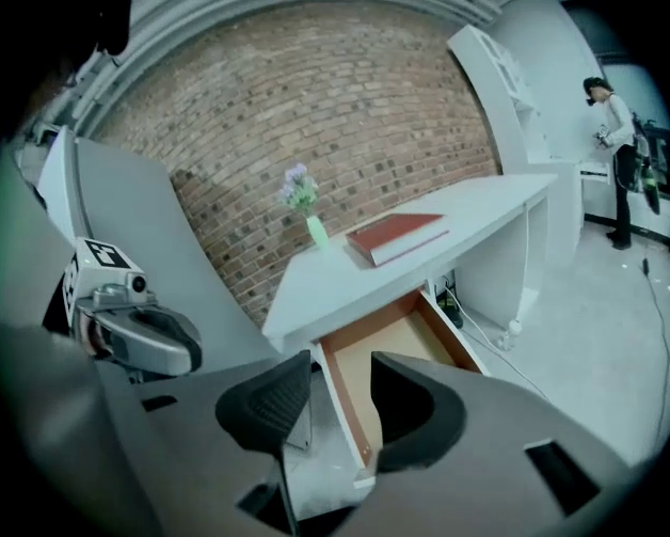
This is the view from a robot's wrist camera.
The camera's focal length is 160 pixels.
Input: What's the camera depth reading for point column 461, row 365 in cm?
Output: 29.7 centimetres.
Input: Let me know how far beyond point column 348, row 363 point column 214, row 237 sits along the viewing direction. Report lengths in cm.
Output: 32.1 centimetres.
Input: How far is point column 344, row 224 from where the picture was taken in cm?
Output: 85.6 centimetres.
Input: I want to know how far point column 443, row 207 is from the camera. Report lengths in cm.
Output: 48.5 centimetres.
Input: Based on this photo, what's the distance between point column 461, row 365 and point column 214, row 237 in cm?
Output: 113.1 centimetres.
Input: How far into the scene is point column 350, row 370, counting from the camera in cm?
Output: 40.4 centimetres.
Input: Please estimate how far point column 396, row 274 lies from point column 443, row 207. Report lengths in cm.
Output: 42.6 centimetres.
